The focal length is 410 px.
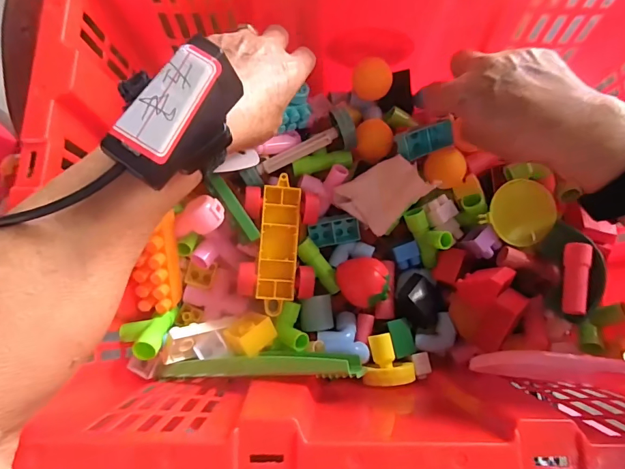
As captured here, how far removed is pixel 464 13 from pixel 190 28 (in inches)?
8.98

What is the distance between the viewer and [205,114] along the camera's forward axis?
0.203 metres

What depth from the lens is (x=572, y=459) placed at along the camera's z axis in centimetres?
22.1

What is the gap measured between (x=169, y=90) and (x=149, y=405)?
206 mm

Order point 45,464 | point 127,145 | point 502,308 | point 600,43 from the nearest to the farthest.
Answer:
point 127,145
point 45,464
point 502,308
point 600,43

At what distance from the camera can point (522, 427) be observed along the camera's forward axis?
226mm

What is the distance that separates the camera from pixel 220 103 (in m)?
0.210

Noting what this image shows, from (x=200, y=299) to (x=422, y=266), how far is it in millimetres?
205

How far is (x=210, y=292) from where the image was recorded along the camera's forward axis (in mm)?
371

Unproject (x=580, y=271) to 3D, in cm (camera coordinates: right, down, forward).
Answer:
(21.1, 2.9, 32.7)

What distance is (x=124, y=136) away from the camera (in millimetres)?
191

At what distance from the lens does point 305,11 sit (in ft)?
1.099

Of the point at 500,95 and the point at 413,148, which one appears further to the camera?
the point at 413,148

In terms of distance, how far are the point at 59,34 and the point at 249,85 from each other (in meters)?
0.137

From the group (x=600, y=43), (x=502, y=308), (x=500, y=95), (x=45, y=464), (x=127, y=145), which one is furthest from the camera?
(x=600, y=43)

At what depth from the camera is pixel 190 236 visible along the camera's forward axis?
0.352 m

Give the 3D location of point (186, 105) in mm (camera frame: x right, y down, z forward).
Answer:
(-58, -60, 192)

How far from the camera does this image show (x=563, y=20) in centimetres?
34.5

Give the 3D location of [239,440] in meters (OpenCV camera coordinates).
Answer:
(-0.040, 0.114, 0.227)

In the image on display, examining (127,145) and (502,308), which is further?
(502,308)

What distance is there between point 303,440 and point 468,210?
0.799 ft

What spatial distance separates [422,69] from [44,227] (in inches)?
13.35

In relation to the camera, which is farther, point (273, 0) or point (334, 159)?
point (334, 159)
